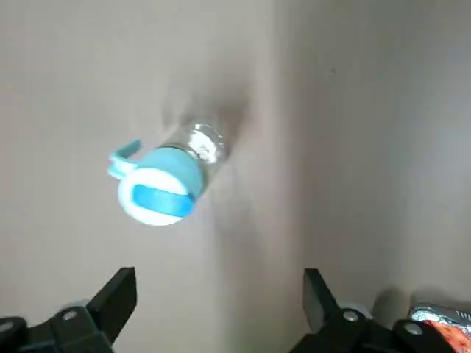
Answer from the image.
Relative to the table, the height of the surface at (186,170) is 6.9 inches.
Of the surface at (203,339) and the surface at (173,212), the surface at (173,212) is higher.
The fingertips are 11.3 inches off the table.
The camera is 16.5 inches above the table.
